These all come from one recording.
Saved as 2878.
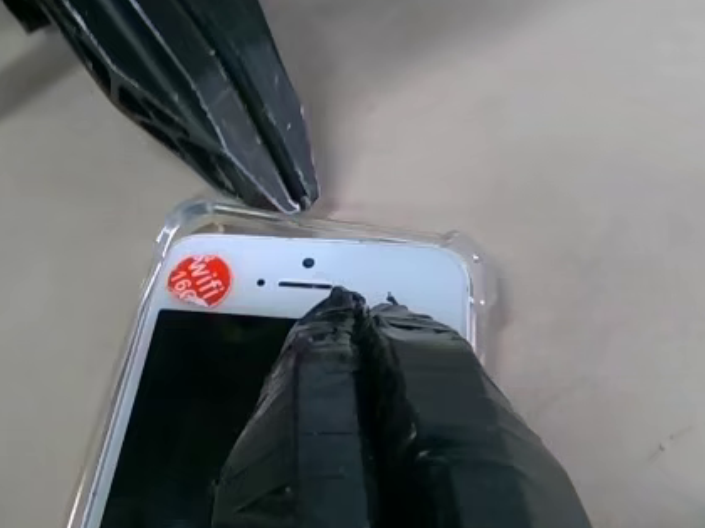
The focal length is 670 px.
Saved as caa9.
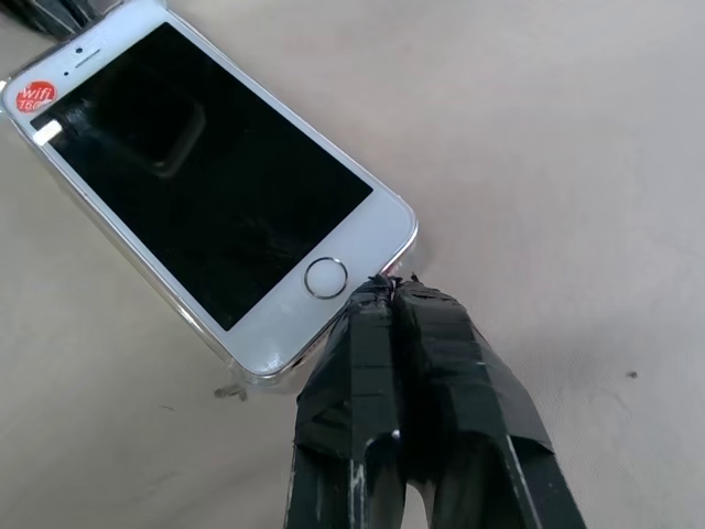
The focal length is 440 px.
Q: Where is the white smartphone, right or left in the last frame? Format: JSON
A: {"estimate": "left"}
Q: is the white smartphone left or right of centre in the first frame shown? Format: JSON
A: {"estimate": "left"}
